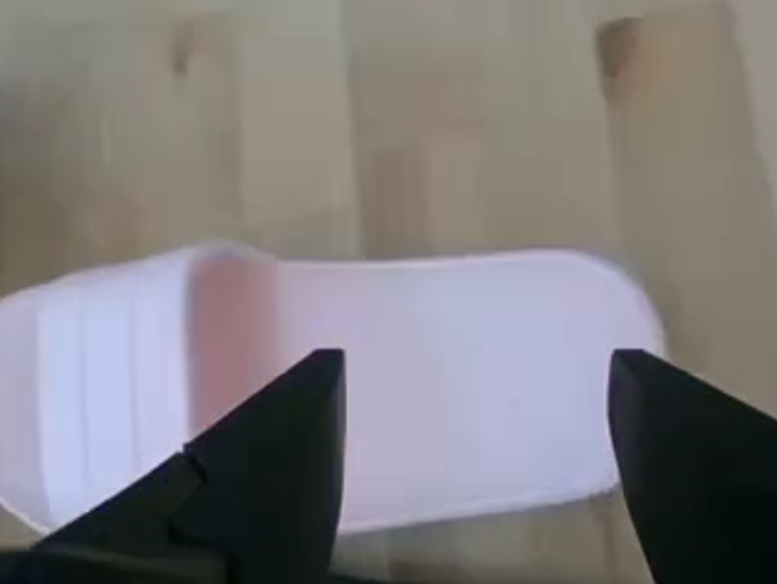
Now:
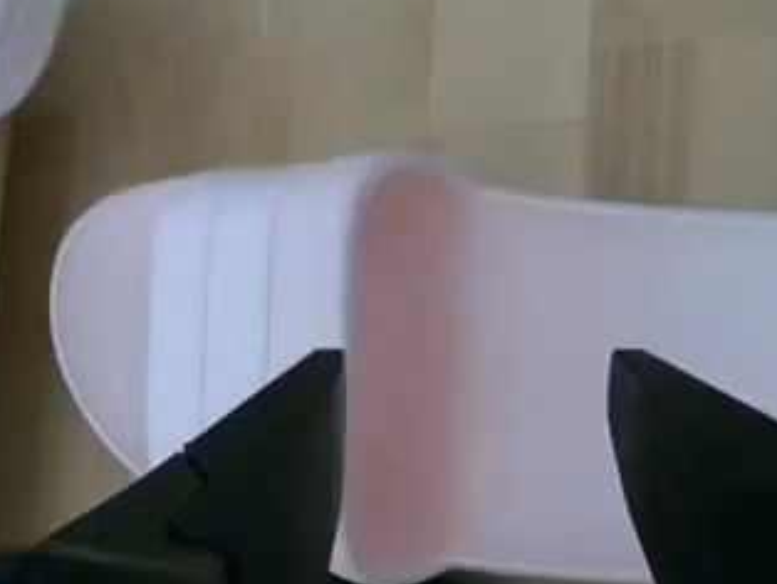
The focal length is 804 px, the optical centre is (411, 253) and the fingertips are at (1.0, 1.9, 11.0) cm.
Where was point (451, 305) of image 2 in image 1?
[268, 348]
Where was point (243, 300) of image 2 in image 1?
[113, 366]
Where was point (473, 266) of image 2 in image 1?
[281, 317]
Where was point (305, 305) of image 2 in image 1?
[160, 365]
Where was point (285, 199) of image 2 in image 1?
[140, 283]
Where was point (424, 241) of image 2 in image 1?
[242, 303]
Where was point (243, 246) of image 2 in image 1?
[110, 325]
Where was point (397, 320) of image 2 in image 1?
[227, 363]
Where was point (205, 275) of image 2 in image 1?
[82, 351]
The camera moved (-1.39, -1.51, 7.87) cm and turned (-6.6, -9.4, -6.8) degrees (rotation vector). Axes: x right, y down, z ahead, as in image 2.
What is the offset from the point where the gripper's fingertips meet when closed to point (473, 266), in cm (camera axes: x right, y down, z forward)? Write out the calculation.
Match in image 1: (281, 317)
Lens distortion: small
Without the rotation = (281, 317) rotated by (6.6, 9.4, 6.8) degrees = (413, 216)
Disparity in x = 413 - 473 = -60 px
Pixels from centre = 413 - 411 = 2 px
Depth = (focal length * move right - pixels from centre * move ahead) / disparity = (804 * (-1.39) - 2 * 7.87) / (-60) = (-1117.56 - 15.74) / (-60) = -1133.3 / (-60) = 18.9 cm
Right of the camera = (x - centre x) * depth / focal length = (473 - 411) * 18.9 / 804 = 1.5 cm
Down from the camera = (y - centre y) * depth / focal length = (266 - 253) * 18.9 / 804 = 0.3 cm
Offset = (right, down, depth) - fingertips = (1.5, 0.3, 18.9) - (1.0, 1.9, 11.0) = (0.5, -1.6, 7.9) cm
Between the fingers? no
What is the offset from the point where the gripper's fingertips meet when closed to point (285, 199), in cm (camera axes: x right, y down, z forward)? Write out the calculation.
Match in image 1: (140, 283)
Lens distortion: small
Without the rotation = (140, 283) rotated by (6.6, 9.4, 6.8) degrees = (283, 167)
Disparity in y = 167 - 199 = -32 px
Pixels from centre = 167 - 253 = -86 px
Depth = (focal length * move down - pixels from centre * move ahead) / disparity = (804 * (-1.51) - (-86) * 7.87) / (-32) = (-1214.04 - (-676.82)) / (-32) = -537.22 / (-32) = 16.8 cm
Right of the camera = (x - centre x) * depth / focal length = (285 - 411) * 16.8 / 804 = -2.6 cm
Down from the camera = (y - centre y) * depth / focal length = (199 - 253) * 16.8 / 804 = -1.1 cm
Offset = (right, down, depth) - fingertips = (-2.6, -1.1, 16.8) - (1.0, 1.9, 11.0) = (-3.6, -3.0, 5.8) cm
Between the fingers? no
